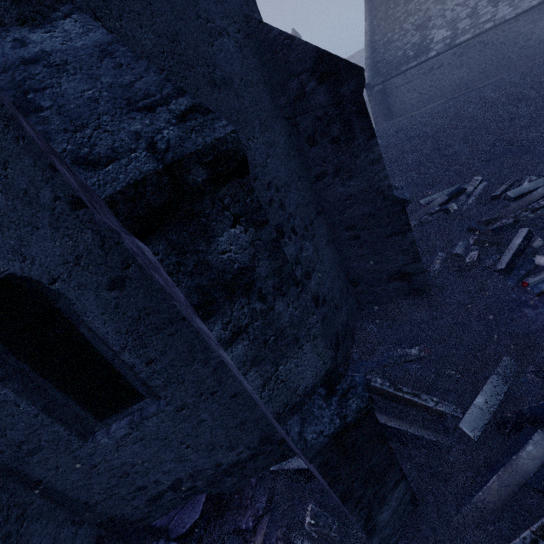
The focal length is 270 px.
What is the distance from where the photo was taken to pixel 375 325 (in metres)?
4.89

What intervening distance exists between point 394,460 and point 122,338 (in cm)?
265

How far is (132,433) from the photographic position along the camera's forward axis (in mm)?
2963

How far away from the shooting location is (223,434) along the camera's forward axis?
322 cm

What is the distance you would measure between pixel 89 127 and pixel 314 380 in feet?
6.39

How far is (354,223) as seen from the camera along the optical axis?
174 inches

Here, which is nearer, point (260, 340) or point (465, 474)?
point (260, 340)

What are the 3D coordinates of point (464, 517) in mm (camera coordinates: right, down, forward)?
(1789, 2279, 2527)

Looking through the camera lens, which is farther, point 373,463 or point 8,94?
point 373,463

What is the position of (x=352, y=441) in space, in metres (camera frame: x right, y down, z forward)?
(0.61, 1.28, 2.06)

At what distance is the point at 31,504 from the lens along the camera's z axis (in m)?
2.87

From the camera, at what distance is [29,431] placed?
271 centimetres

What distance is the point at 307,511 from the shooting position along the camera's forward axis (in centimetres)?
310

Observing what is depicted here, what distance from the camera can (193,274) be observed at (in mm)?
1404

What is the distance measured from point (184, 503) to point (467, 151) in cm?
1207

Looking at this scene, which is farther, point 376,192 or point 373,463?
point 376,192

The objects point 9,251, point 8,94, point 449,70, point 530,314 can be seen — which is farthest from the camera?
point 449,70

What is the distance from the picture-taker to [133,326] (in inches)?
96.5

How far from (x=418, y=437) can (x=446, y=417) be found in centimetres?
42

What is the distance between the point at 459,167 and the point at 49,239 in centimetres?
1078

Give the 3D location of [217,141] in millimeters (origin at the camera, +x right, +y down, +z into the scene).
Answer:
(-257, -612, 1275)

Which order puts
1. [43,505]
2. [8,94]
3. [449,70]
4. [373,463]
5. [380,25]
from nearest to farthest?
1. [8,94]
2. [373,463]
3. [43,505]
4. [449,70]
5. [380,25]

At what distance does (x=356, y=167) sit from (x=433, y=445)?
3.65 m
